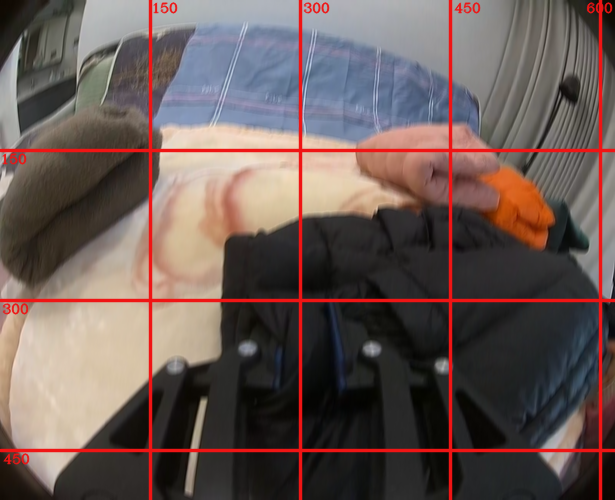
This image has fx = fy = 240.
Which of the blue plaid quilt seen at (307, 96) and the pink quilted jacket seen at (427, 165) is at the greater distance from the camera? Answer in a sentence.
The blue plaid quilt is further away.
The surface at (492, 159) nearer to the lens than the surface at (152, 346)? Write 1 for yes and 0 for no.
0
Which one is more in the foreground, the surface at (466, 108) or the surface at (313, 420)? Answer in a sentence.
The surface at (313, 420) sits closer.
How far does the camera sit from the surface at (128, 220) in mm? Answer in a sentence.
It's 206 millimetres away.
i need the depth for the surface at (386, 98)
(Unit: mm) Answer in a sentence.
It's roughly 849 millimetres from the lens.
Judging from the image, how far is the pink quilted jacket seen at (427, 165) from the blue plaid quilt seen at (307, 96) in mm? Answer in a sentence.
That's roughly 707 millimetres.
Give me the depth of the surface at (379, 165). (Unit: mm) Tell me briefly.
Approximately 411 millimetres.
